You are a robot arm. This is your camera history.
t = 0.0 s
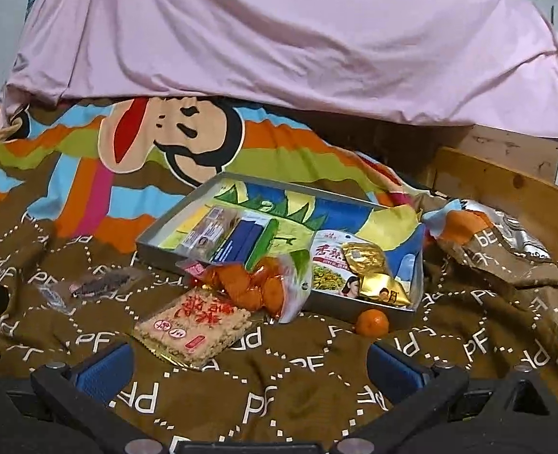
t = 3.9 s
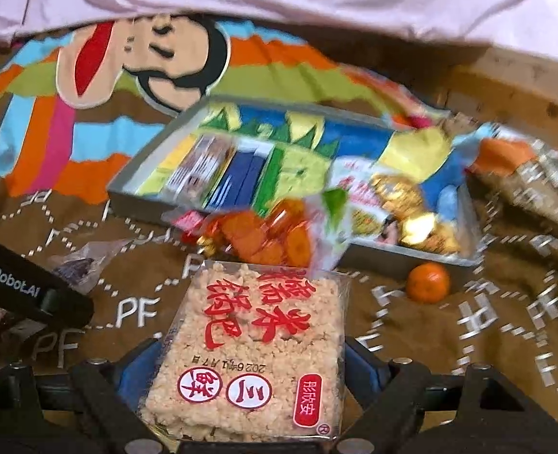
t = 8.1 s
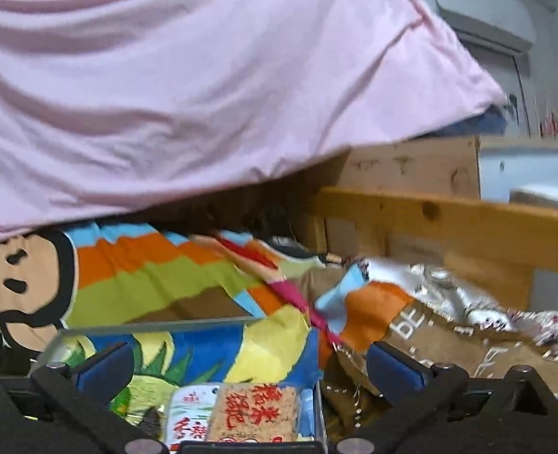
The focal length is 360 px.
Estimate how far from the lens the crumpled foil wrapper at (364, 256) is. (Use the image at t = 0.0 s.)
approximately 0.449 meters
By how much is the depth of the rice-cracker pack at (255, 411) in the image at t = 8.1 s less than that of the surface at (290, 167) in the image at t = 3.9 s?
0.144 meters
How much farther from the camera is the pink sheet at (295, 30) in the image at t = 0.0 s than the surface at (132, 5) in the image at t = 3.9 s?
0.164 meters
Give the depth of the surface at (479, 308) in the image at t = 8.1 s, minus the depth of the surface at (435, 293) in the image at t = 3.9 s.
0.040 meters
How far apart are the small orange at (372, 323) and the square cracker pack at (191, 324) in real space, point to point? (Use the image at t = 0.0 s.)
approximately 0.173 meters
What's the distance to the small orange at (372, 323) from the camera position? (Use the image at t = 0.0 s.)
approximately 0.336 meters
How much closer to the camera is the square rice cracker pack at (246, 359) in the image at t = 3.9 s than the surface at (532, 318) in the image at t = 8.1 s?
0.133 meters
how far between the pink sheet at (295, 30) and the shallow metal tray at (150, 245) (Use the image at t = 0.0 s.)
approximately 0.582 meters
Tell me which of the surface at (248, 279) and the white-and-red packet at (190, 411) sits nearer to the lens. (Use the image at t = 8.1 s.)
the white-and-red packet at (190, 411)
